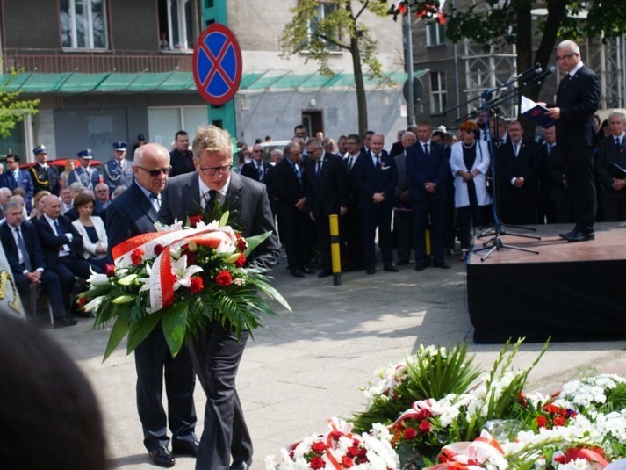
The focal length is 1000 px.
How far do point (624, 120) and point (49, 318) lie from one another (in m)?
8.84

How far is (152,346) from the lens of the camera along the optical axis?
21.8 ft

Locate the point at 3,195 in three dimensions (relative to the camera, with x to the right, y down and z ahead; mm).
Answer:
(-4488, -574, 14534)

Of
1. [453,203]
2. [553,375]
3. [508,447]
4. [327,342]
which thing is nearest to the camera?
[508,447]

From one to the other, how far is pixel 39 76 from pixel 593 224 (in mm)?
24908

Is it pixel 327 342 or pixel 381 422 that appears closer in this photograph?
pixel 381 422

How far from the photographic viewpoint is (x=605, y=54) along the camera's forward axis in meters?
45.9

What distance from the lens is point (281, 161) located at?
1613 centimetres

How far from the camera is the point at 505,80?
47901 mm

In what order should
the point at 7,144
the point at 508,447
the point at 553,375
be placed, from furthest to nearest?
the point at 7,144
the point at 553,375
the point at 508,447

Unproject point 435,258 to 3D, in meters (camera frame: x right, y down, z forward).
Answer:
(1.88, 0.36, 15.27)

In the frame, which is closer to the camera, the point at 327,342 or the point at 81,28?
the point at 327,342

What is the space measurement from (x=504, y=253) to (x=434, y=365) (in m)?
5.57

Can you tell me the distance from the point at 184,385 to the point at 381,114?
3455 cm

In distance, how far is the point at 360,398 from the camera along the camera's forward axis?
309 inches

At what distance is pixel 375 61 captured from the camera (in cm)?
3145

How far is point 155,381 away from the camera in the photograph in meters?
6.63

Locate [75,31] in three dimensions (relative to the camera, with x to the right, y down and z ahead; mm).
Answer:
(-8160, -6986, 34314)

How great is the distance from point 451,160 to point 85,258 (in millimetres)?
5927

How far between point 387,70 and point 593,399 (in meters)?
36.8

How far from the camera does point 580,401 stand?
513 centimetres

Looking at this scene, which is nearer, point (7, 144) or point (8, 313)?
point (8, 313)

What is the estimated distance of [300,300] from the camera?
518 inches
